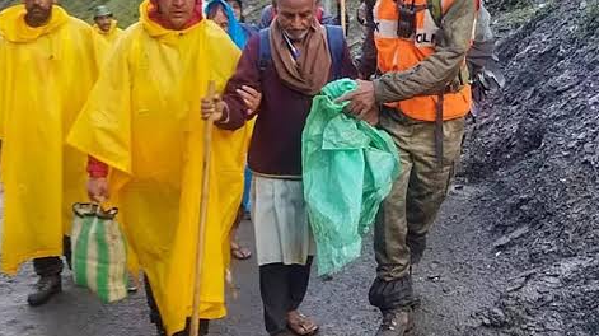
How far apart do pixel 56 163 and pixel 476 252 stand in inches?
121

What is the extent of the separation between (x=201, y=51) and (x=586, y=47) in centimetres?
400

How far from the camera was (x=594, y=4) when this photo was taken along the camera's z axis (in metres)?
8.28

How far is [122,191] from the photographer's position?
5.59 meters

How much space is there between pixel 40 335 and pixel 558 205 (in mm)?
3676

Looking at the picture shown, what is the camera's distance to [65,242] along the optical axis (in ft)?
22.9

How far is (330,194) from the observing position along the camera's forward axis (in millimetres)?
5045

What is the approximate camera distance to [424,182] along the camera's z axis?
5.51 m

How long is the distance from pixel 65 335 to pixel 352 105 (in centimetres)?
275

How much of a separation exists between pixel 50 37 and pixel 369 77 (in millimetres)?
2428

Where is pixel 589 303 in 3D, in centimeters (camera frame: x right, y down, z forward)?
(167, 78, 555)

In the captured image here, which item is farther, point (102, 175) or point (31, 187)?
point (31, 187)

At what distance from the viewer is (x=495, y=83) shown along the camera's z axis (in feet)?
20.3

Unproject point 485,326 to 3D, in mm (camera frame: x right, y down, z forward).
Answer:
(1121, 958, 5773)

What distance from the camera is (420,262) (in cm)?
691

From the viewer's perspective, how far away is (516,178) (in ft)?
24.3

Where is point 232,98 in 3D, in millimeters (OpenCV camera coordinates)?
(-362, -372, 5060)

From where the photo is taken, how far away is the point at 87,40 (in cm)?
677

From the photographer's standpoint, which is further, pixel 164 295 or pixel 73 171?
pixel 73 171

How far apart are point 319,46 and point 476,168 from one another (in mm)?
3378

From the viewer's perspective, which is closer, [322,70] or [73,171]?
[322,70]
